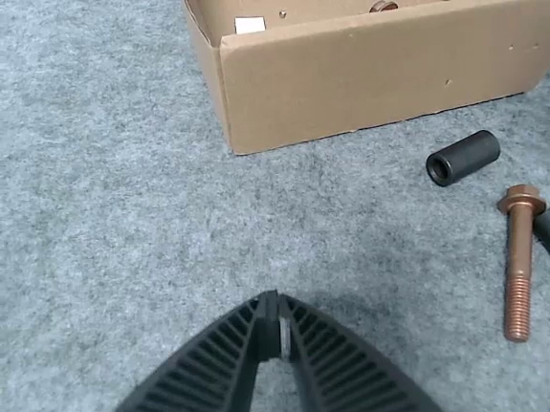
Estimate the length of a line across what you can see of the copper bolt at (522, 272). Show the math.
Physical size ≈ 6.9 cm
Edges: (522, 184), (522, 341)
Apparent size = 341 − 184 = 157 px
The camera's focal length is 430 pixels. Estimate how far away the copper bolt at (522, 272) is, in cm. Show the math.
Distance from the camera = focal length × physical size / apparent size = 430 × 6.9 / 157 = 18.9 cm
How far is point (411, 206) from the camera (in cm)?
21.0
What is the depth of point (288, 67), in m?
0.178
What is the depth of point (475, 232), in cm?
20.5
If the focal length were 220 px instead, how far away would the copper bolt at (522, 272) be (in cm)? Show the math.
Distance from the camera = focal length × physical size / apparent size = 220 × 6.9 / 157 = 9.7 cm
